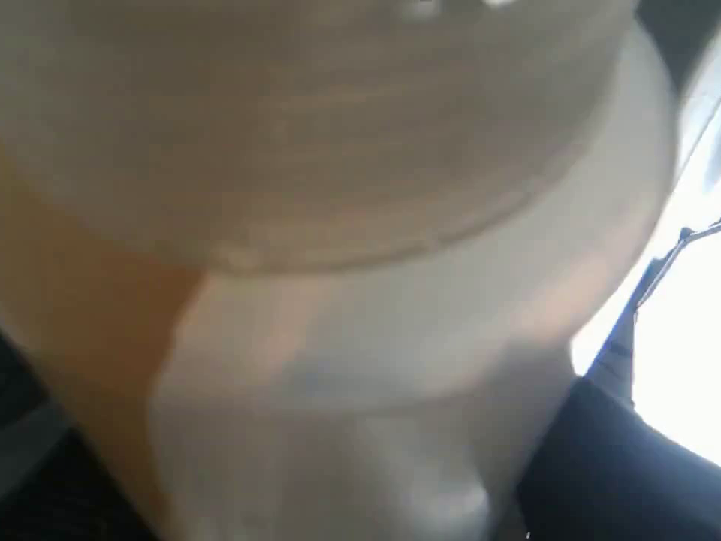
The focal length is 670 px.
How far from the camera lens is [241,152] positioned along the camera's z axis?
0.734ft

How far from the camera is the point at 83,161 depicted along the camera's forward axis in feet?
0.74

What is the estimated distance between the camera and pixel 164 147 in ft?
0.73

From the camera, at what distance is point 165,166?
0.22 metres

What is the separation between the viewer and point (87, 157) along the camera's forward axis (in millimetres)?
225
